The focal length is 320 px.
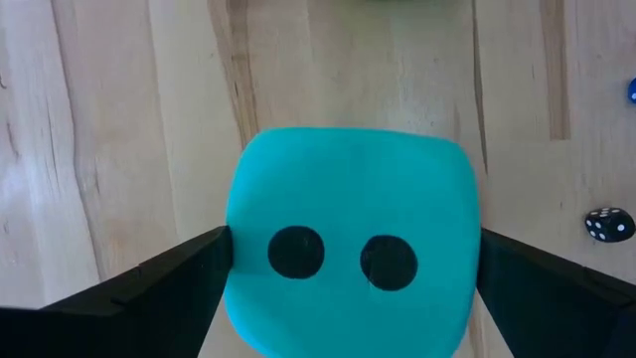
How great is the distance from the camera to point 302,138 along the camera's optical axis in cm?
11.5

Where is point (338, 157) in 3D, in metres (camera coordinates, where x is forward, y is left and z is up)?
(0.113, -0.006, 0.009)

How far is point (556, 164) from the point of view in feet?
0.538

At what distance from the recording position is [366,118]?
166 mm

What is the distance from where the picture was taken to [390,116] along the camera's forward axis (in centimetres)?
16.6

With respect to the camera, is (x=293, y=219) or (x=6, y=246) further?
(x=6, y=246)

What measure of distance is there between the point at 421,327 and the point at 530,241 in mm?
100

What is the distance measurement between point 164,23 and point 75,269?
145mm

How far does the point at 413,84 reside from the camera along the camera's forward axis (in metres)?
0.164

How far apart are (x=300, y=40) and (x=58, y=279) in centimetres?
18.9

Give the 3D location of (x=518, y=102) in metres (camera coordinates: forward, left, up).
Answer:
(0.162, -0.100, 0.040)

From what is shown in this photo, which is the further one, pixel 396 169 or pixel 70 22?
pixel 70 22

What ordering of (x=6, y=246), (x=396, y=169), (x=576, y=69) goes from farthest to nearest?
1. (x=6, y=246)
2. (x=576, y=69)
3. (x=396, y=169)

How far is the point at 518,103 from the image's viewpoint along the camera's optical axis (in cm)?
16.2

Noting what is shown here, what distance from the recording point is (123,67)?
169 mm

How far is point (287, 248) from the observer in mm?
113

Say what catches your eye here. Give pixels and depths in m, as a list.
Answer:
- teal die [350,261]: 0.111 m
- bench [130,118]: 0.171 m

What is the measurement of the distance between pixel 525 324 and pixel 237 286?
0.283 feet
